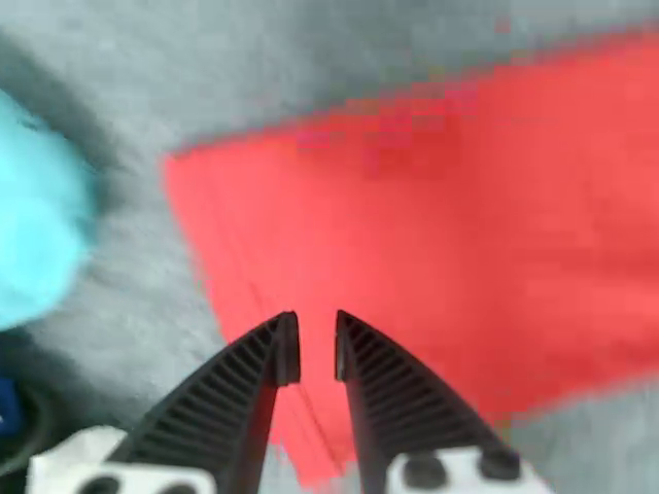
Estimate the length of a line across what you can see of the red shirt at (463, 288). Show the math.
Real size ~ 15.0 cm
Edges: (408, 95), (501, 419)
Size in pixels = sqrt((501 - 408)**2 + (419 - 95)**2) = 337 px
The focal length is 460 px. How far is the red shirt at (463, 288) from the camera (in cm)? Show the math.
Depth = focal length * real size / size in pixels = 460 * 15.0 / 337 = 20.5 cm
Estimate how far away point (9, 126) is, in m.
0.161
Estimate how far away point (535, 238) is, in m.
0.193
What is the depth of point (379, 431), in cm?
8.6
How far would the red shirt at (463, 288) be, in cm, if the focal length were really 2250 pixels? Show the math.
Depth = focal length * real size / size in pixels = 2250 * 15.0 / 337 = 100.1 cm
